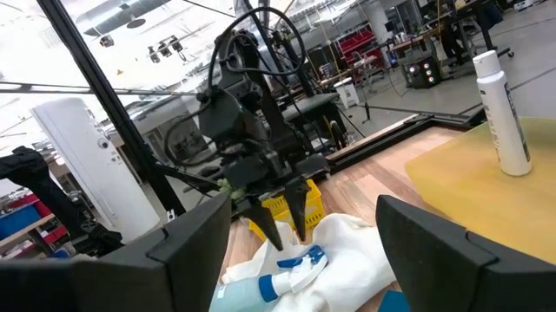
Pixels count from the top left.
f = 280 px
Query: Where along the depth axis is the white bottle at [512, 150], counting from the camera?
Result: ~0.398 metres.
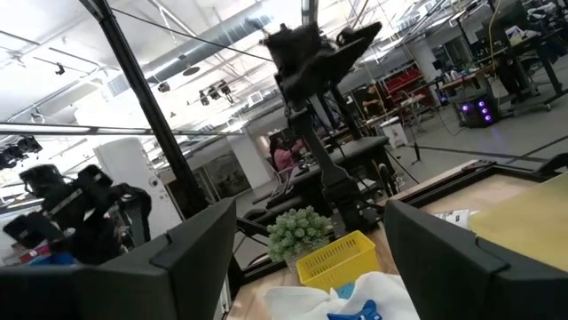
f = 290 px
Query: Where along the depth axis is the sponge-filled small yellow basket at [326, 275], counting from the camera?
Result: ~0.519 metres.
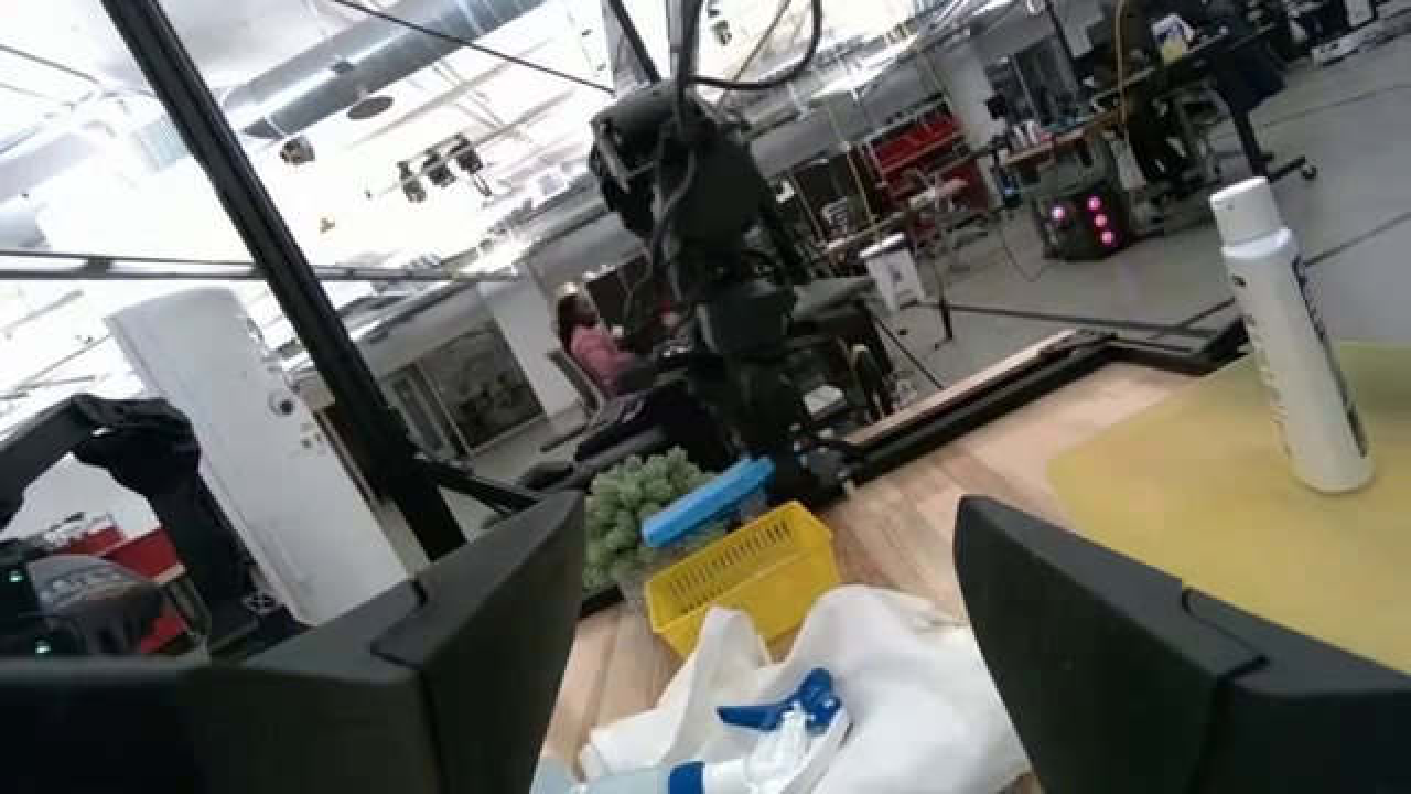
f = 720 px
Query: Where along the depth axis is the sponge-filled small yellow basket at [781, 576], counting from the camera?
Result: ~0.531 metres.
